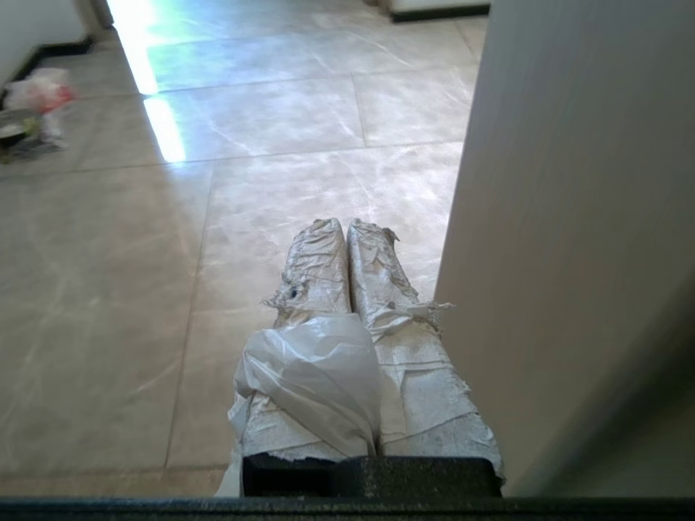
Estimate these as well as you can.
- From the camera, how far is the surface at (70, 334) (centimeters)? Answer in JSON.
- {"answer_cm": 89.3}
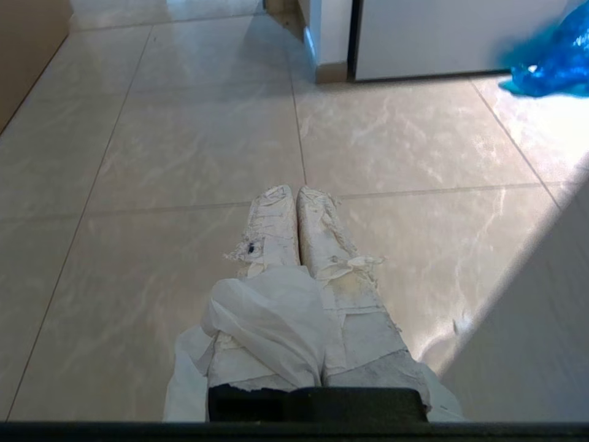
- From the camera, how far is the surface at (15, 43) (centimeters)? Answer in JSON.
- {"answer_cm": 139.2}
